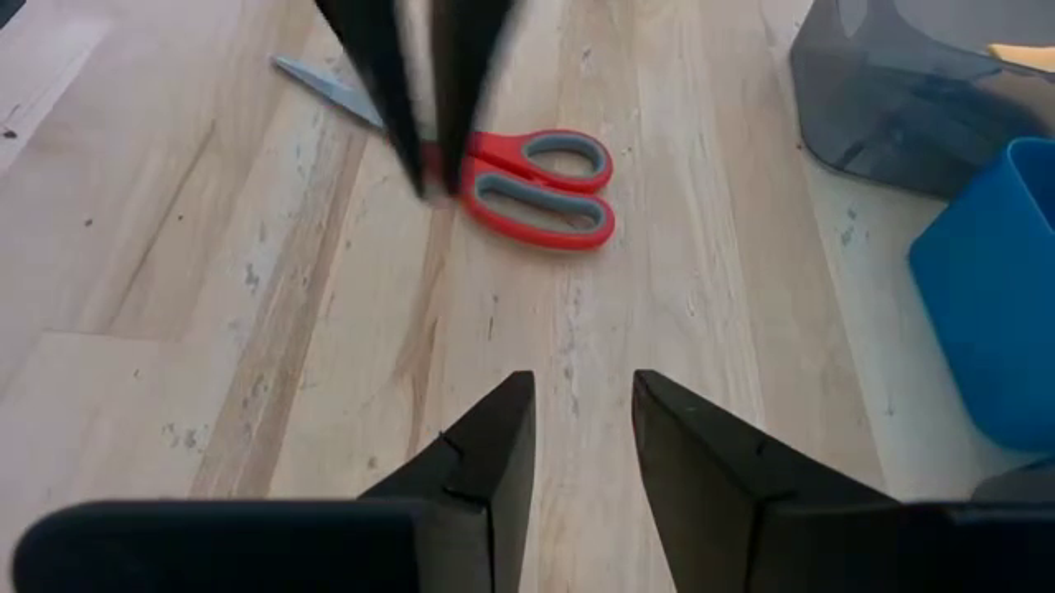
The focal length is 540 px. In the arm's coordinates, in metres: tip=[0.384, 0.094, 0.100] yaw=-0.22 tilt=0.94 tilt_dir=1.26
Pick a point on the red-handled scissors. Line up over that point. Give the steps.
Red-handled scissors: at (503, 172)
Going straight down, the gripper lands at: (527, 500)
Error right in the image ≈ -0.014 m
Error up in the image ≈ 0.149 m
Image right, in the arm's axes = (cos(yaw), sin(yaw)) = (cos(-0.22), sin(-0.22)) = (0.976, -0.218)
Image up, in the arm's axes = (-sin(yaw), cos(yaw)) = (0.218, 0.976)
Move = error right × image right + error up × image up = -0.014 × (0.976, -0.218) + 0.149 × (0.218, 0.976) = (0.019, 0.148) m
Goal = tip + move = (0.384, 0.094) + (0.019, 0.148) = (0.403, 0.242) m
Distance to move = √(0.019² + 0.148²) = 0.149 m
Lined up before the move (within 0.02 m)? 0.149 ≥ 0.02, so no
